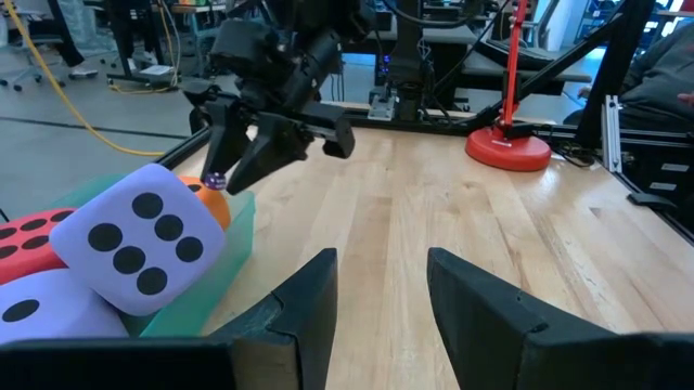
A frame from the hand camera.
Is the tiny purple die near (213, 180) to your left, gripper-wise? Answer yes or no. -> Yes
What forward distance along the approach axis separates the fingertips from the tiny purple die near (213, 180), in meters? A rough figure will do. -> 0.21
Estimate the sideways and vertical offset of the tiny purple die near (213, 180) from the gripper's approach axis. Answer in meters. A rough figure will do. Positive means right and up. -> (-0.14, -0.04)
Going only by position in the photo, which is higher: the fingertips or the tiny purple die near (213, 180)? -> The tiny purple die near (213, 180)
